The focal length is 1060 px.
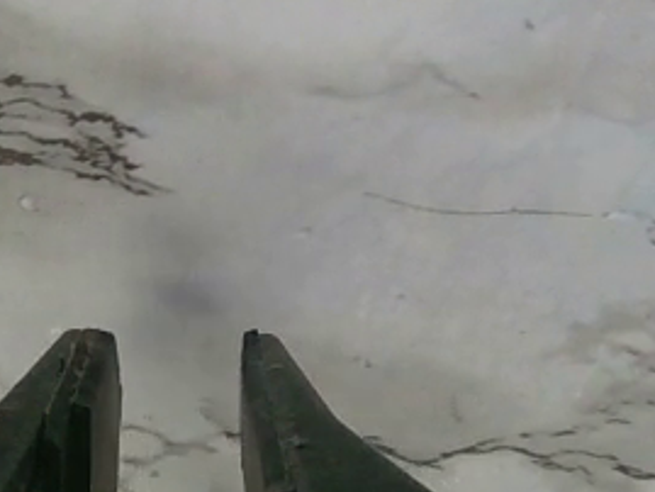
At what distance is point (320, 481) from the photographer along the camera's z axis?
9.0 cm

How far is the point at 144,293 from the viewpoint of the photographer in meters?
0.168

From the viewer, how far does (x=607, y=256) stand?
0.572 feet

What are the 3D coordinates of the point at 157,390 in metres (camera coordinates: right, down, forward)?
(-0.029, 0.024, 0.176)

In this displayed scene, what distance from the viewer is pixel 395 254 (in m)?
0.170

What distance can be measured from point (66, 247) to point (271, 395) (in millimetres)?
63

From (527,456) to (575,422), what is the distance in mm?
10

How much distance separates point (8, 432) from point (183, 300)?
0.071m

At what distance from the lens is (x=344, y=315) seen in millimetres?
174

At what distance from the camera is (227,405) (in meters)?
0.178

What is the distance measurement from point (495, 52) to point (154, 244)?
59 mm

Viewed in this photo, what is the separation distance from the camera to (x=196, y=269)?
16.8 centimetres

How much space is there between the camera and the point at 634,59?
161 mm

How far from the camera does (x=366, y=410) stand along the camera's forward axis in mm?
182

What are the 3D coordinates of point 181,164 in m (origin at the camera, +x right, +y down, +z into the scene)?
(-0.023, -0.012, 0.160)

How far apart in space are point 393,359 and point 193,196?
0.044 m

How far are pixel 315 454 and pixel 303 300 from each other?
0.075 meters

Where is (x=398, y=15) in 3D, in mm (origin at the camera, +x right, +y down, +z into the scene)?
(10, -33, 155)
